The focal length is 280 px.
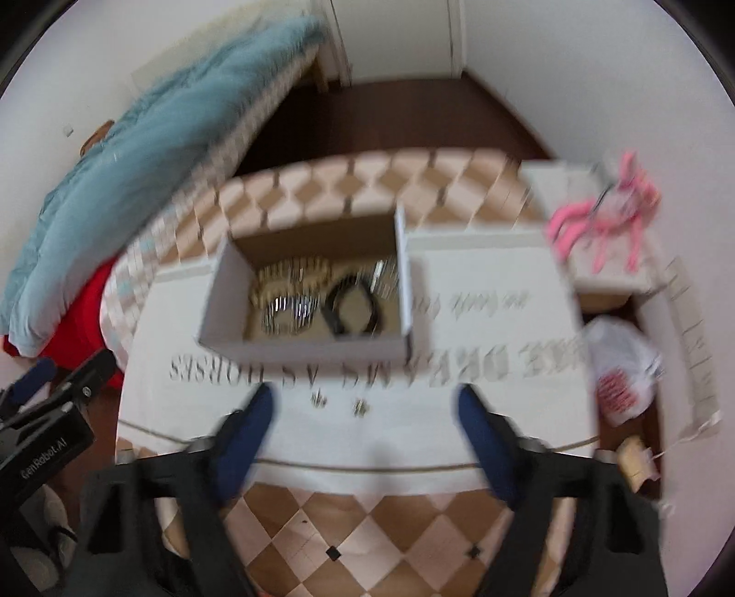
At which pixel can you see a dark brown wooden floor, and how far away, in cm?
[391, 124], 123.0 cm

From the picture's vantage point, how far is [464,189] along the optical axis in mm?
332

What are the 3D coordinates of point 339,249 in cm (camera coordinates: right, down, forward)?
(-2.6, -6.5, 28.8)

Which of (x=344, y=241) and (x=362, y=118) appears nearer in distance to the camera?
(x=344, y=241)

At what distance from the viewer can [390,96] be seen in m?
1.420

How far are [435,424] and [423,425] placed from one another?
1.0cm

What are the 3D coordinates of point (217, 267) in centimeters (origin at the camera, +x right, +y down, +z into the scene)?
(-14.3, -4.4, 24.7)

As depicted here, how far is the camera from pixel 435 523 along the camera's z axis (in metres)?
0.182

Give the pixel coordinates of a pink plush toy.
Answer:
[607,211]

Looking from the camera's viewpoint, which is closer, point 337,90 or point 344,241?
point 344,241

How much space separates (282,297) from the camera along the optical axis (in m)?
0.298

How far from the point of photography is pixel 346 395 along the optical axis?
0.804 feet

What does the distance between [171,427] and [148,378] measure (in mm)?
85

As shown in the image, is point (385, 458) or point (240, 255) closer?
point (385, 458)

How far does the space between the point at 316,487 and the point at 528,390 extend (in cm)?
20.6

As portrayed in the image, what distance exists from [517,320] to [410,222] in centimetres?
16.5

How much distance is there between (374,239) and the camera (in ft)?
0.900

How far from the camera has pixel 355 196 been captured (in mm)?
355

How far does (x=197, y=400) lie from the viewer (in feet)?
0.866
